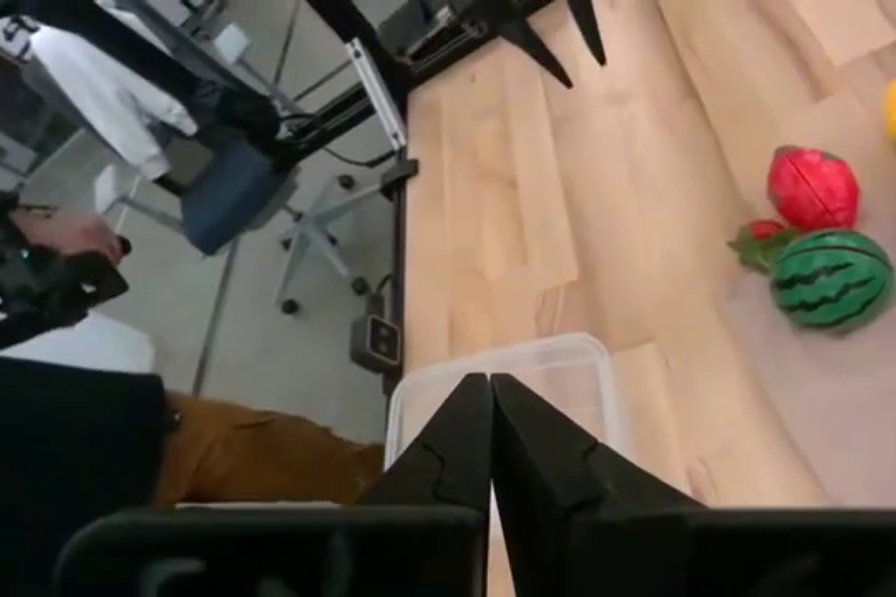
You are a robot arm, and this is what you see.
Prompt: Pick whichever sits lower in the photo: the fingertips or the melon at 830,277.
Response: the fingertips

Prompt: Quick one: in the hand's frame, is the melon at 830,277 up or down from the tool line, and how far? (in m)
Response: down 0.038 m

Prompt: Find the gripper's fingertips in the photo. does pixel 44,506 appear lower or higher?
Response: lower

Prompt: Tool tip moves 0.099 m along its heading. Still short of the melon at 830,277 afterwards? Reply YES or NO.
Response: YES

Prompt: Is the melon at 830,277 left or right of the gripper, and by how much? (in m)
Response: right 0.209 m

